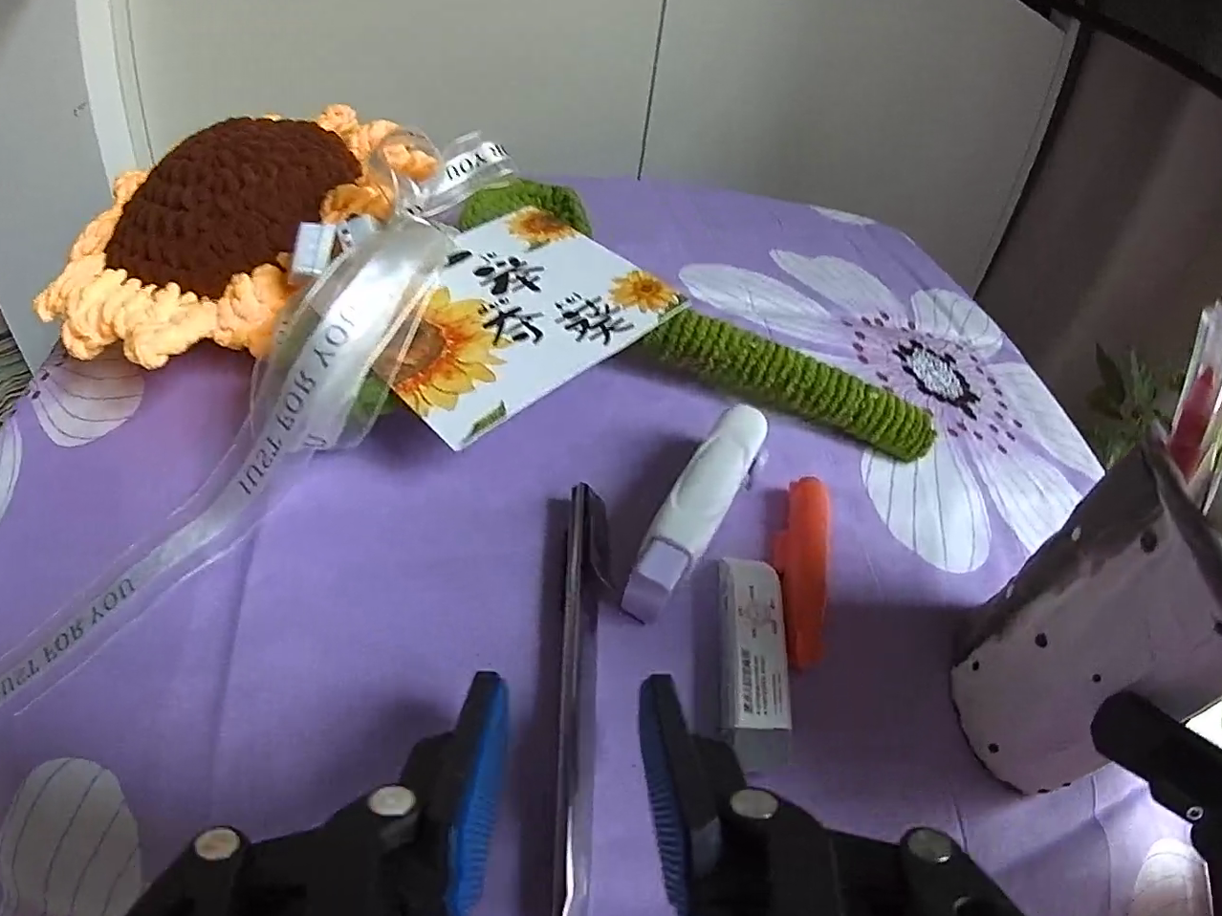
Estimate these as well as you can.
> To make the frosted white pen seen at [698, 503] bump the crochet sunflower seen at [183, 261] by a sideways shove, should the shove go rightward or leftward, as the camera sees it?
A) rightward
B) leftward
B
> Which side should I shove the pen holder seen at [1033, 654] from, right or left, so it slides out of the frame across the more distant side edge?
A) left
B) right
B
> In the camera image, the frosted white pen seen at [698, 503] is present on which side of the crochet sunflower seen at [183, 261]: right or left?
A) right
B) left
A
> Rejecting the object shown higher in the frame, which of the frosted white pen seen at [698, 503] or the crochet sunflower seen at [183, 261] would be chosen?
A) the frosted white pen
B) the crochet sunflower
A
